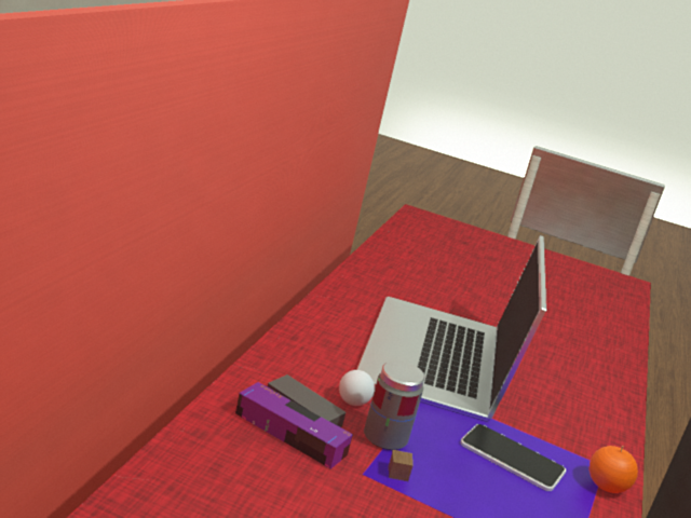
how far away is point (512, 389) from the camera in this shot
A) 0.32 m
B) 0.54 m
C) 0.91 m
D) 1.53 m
D
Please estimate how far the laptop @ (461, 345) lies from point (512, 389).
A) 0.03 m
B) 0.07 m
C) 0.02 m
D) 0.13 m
D
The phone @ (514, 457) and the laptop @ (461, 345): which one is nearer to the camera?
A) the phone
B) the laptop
A
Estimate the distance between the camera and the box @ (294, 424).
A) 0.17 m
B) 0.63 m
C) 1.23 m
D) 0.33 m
C
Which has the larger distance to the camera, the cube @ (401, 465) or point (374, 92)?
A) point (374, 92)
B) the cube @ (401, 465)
A
